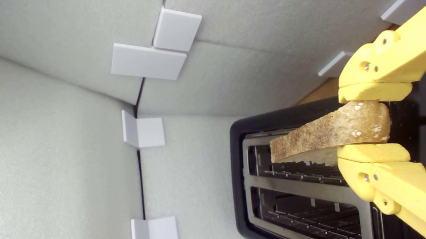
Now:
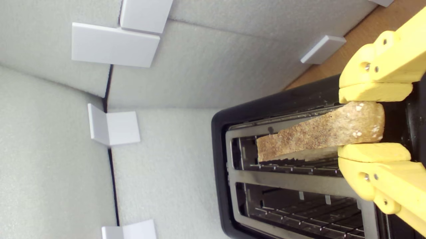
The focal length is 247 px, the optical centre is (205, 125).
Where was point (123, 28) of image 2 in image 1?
[156, 47]
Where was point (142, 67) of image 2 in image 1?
[170, 79]
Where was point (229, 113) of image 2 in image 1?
[246, 122]
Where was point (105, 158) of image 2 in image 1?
[135, 159]
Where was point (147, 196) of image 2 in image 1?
[170, 194]
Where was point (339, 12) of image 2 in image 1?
[354, 31]
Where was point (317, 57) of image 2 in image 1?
[333, 71]
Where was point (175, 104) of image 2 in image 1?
[198, 111]
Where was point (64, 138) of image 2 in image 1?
[102, 140]
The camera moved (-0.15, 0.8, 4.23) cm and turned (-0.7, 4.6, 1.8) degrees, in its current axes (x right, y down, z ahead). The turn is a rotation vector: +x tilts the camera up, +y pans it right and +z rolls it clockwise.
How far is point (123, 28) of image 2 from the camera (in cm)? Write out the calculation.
Match in image 1: (156, 47)
Lens distortion: small
Without the rotation = (156, 47) rotated by (0.7, -4.6, -1.8) degrees = (132, 44)
Disparity in y = 44 - 28 = 16 px
Pixels from centre = 44 - 125 = -81 px
Depth = (focal length · move down - pixels from centre · move ahead) / disparity = (247 · 0.8 - (-81) · 4.23) / 16 = (197.6 - (-342.63)) / 16 = 540.23 / 16 = 33.8 cm
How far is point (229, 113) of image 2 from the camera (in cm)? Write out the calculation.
Match in image 1: (246, 122)
Lens distortion: small
Without the rotation = (246, 122) rotated by (0.7, -4.6, -1.8) degrees = (226, 118)
Disparity in y = 118 - 113 = 5 px, too small to triangulate
Depth ≈ 41.4 cm
